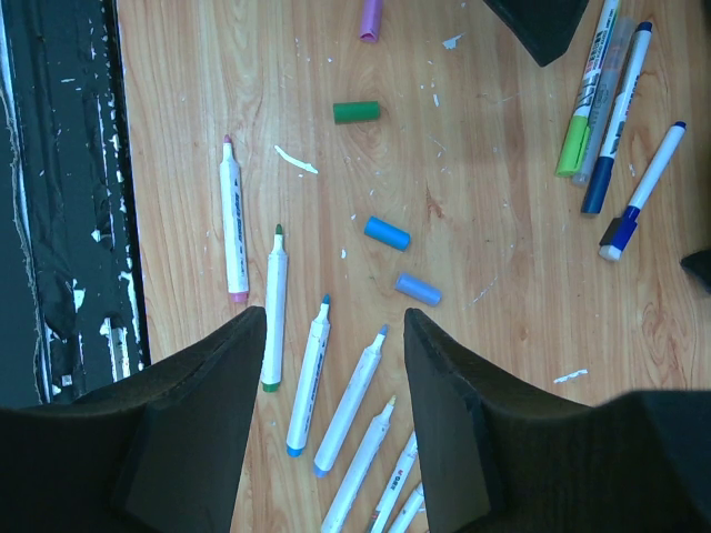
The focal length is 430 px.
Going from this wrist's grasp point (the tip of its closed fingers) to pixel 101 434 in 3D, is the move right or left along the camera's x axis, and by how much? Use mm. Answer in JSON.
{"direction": "left", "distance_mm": 25}

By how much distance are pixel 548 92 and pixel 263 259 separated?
234mm

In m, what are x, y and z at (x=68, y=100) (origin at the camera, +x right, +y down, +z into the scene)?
(-0.190, -0.109, 0.286)

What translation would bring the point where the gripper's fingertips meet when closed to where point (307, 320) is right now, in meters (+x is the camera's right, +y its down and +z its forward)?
(-0.025, 0.019, 0.150)

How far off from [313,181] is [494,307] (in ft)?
0.509

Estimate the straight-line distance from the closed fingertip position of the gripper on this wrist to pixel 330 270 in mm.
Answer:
151

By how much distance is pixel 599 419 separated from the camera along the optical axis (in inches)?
1.55

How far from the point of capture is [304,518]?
30.1 cm

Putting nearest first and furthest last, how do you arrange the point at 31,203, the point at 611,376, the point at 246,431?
1. the point at 246,431
2. the point at 31,203
3. the point at 611,376

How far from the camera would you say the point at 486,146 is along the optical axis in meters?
0.305

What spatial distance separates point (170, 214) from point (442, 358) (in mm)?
247

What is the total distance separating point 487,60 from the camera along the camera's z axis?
0.996 ft

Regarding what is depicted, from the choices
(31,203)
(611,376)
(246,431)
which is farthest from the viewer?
(611,376)

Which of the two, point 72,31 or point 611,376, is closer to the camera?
point 72,31

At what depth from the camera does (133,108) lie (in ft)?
0.947

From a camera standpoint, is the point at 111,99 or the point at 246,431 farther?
the point at 111,99

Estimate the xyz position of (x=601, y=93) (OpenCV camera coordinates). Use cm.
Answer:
(17.5, -11.9, 30.0)

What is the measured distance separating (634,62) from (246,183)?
285mm

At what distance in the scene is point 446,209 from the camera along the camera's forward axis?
11.96 inches

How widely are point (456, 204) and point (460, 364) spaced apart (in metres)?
0.225

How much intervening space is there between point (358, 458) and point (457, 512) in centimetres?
23.5

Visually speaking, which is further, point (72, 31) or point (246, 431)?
point (72, 31)

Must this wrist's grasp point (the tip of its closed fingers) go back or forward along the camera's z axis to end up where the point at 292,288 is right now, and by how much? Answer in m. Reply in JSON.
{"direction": "forward", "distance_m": 0.149}

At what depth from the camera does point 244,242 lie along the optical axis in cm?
29.5

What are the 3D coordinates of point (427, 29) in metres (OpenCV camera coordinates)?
(0.052, -0.164, 0.301)

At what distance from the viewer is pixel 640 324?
12.38 inches

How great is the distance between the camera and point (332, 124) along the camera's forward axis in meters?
0.298
